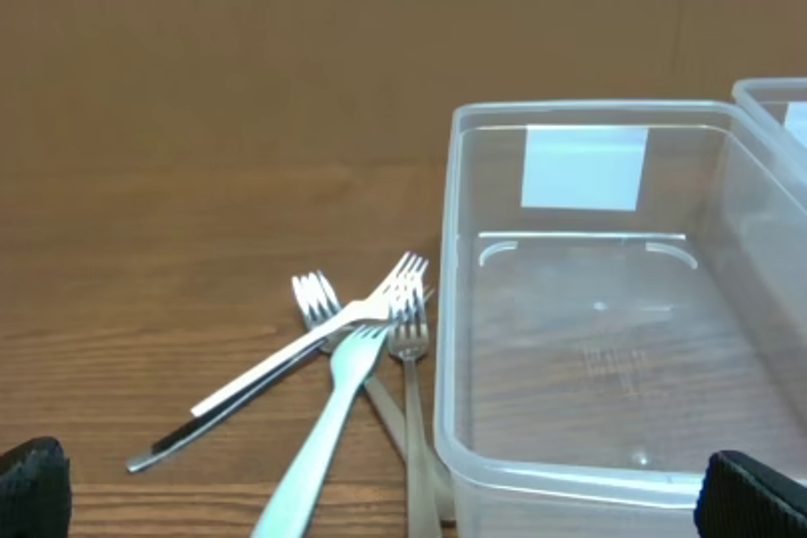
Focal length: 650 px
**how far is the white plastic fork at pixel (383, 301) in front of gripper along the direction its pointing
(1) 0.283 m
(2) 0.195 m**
(1) 0.283 m

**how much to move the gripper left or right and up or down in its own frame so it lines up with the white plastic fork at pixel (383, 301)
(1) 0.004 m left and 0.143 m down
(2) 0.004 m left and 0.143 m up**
(1) 0.004 m left and 0.143 m down

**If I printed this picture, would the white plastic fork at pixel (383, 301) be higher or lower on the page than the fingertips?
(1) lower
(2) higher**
(2) higher

